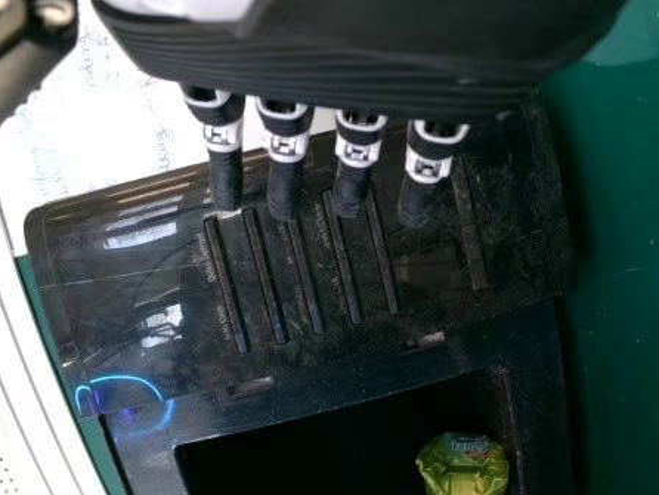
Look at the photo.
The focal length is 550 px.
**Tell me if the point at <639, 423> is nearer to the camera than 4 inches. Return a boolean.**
False

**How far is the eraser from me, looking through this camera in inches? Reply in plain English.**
I can't see the eraser here.

